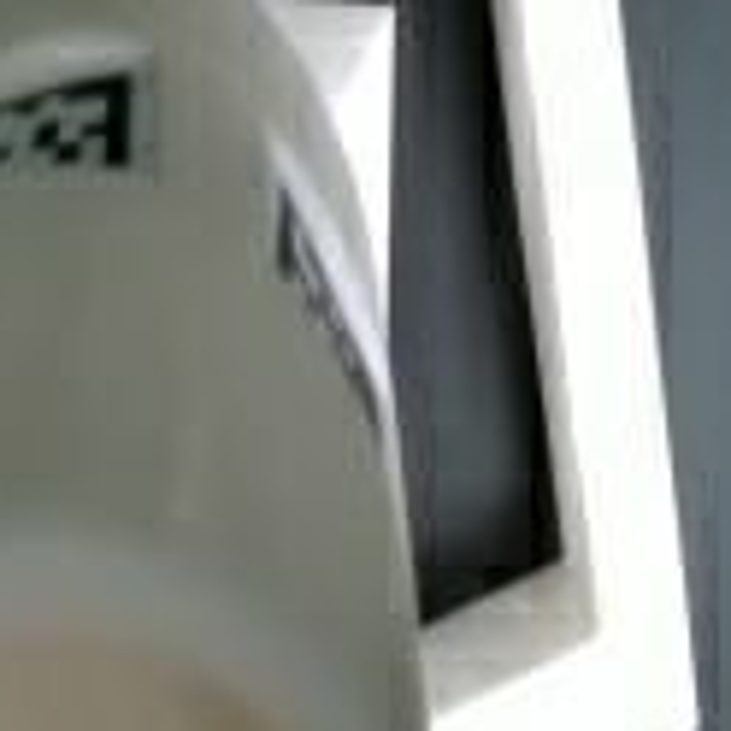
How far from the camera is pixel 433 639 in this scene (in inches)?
9.37

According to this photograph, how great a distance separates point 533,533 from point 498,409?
21mm

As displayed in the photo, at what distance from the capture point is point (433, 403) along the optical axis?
0.236 m

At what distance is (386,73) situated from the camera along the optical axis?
220 millimetres

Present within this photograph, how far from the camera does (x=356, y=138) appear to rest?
0.720ft

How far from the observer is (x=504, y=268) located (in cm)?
23.3

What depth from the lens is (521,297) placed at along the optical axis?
23.5 centimetres

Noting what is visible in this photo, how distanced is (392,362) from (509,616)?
0.152 feet

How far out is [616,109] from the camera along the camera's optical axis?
0.655 feet

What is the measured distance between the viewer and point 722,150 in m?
0.234

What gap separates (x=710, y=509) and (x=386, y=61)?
10.8 centimetres

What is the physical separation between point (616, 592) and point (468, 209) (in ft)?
0.205

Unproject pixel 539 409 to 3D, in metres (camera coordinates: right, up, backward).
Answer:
(0.045, -0.006, -0.239)

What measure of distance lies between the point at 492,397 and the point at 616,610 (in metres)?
0.043

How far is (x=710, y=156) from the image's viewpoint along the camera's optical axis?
9.23 inches

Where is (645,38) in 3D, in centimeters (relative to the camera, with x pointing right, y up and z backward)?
(6.9, 4.5, -23.0)

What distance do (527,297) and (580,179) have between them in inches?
1.45

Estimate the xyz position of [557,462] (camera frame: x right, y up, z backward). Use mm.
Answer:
(48, -14, -234)

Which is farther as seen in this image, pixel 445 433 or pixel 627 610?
pixel 445 433
